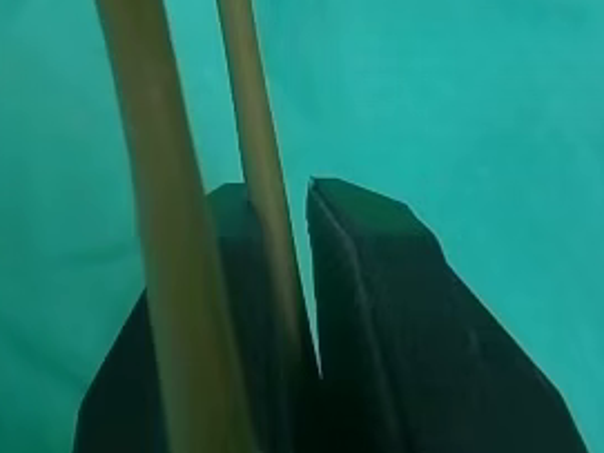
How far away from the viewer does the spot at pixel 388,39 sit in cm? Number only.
16.4

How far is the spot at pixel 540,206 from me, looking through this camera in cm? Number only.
16.1

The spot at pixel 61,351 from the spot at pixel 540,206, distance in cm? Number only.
8.7

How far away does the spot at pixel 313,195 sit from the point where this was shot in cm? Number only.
9.1

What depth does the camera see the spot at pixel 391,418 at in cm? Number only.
6.6

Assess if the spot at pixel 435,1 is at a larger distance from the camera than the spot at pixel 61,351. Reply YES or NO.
YES

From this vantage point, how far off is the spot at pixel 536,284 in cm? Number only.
15.8

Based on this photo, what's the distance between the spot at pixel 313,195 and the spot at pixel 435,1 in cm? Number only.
9.0

